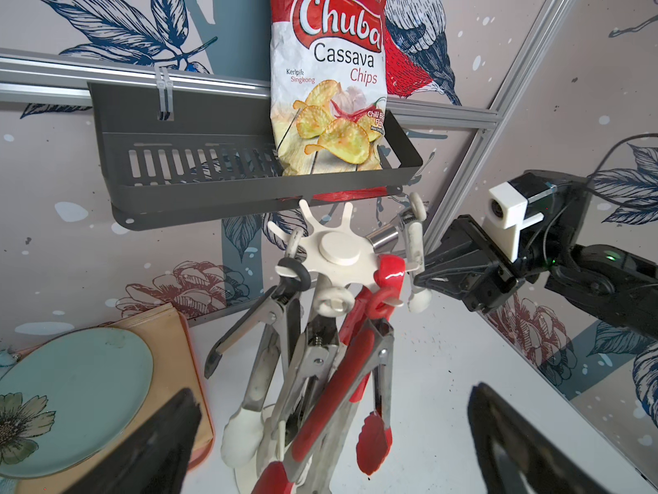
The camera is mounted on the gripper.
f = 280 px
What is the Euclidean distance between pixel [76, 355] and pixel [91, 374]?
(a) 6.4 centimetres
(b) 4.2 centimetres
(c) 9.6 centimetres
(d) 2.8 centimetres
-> (b) 4.2 centimetres
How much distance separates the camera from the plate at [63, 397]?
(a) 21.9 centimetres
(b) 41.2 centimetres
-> (b) 41.2 centimetres
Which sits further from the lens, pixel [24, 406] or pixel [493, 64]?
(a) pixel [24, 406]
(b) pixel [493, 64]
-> (b) pixel [493, 64]
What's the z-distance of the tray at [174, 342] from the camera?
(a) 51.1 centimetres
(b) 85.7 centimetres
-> (a) 51.1 centimetres
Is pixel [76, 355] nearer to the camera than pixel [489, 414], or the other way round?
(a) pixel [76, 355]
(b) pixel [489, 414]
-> (b) pixel [489, 414]
